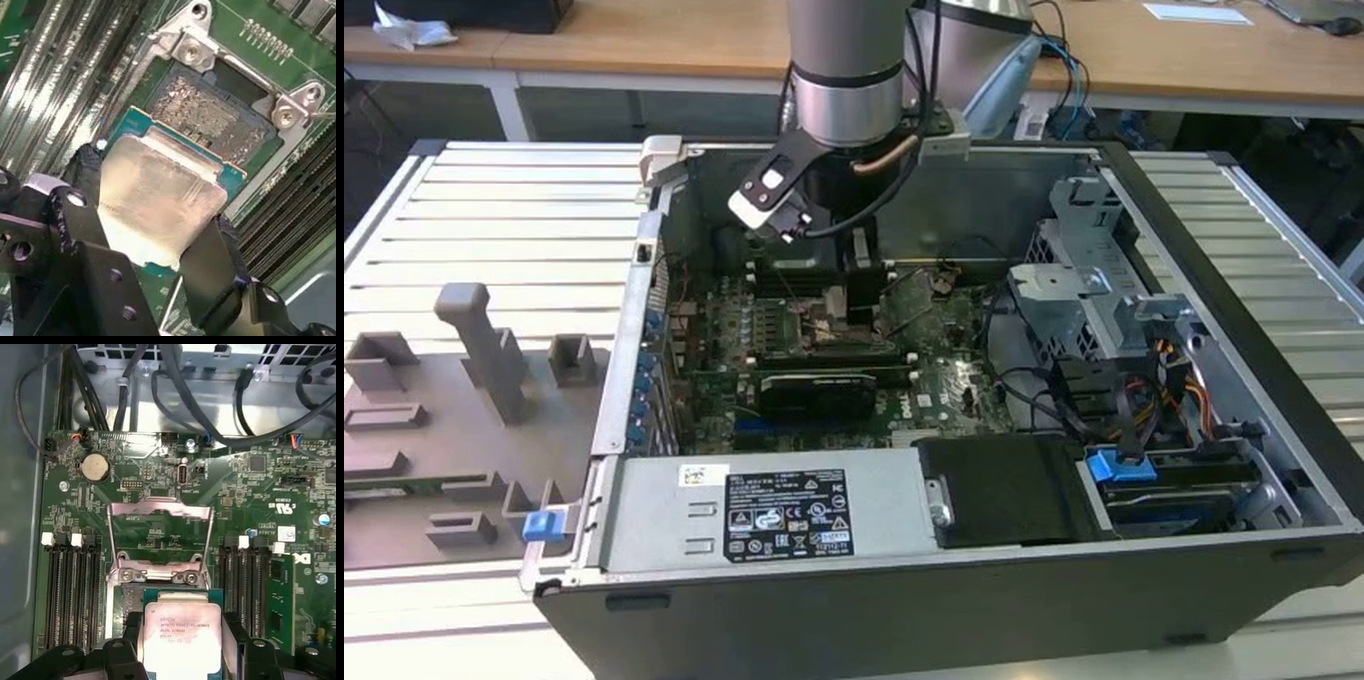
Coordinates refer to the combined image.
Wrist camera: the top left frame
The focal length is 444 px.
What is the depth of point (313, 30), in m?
0.159
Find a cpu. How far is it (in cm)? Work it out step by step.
Pixel: (158, 188)
Opposite edges: (101, 164), (205, 225)
Size in the image = √((205 − 101)² + (225 − 164)²) = 121 px
True size ≈ 4.1 cm
Distance = focal length × true size ÷ size in the image = 444 × 4.1 ÷ 121 = 15.0 cm
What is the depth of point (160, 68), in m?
0.169
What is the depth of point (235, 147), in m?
0.184
